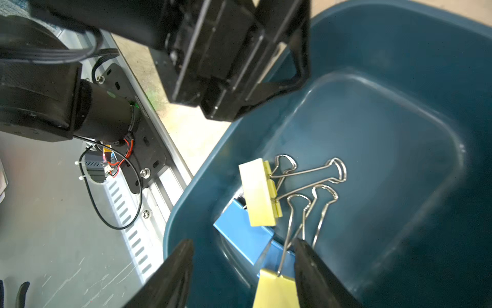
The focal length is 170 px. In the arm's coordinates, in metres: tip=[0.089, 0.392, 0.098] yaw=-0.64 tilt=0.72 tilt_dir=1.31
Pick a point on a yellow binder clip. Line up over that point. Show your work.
Yellow binder clip: at (259, 197)
Going straight down, the gripper lands at: (267, 226)
Offset right in the picture ≈ -0.001 m
Offset up in the picture ≈ 0.025 m
Picture right, in the arm's axes = (cos(yaw), sin(yaw)) = (cos(-0.64), sin(-0.64)) = (0.802, -0.597)
Picture up, in the arm's axes = (-sin(yaw), cos(yaw)) = (0.597, 0.802)
Move = offset right × picture right + offset up × picture up = -0.001 × (0.802, -0.597) + 0.025 × (0.597, 0.802) = (0.014, 0.021) m
New position = tip + move = (0.089, 0.392) + (0.014, 0.021) = (0.103, 0.413) m
Length of the move = √(0.014² + 0.021²) = 0.025 m
Lined up to begin with (within 0.02 m)? 0.025 ≥ 0.02, so no
